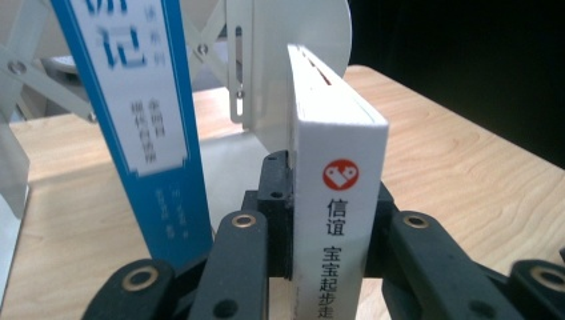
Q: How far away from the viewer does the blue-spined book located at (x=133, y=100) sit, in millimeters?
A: 83
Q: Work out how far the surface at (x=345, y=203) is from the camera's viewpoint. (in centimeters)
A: 6.6
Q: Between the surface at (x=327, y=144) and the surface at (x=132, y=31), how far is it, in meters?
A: 0.057
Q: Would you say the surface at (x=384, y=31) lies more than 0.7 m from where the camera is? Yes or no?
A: Yes
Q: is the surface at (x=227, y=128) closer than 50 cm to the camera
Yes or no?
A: Yes
